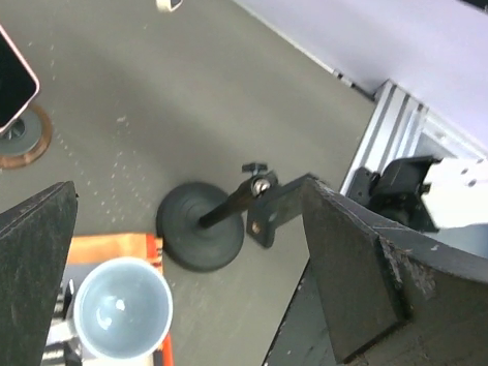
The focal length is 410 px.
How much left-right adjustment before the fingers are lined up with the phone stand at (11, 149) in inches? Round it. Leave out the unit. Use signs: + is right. -8
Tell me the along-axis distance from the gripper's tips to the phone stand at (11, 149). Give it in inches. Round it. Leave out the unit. 8
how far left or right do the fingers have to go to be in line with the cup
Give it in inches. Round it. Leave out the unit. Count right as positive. -3
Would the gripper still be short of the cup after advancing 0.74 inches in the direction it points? yes
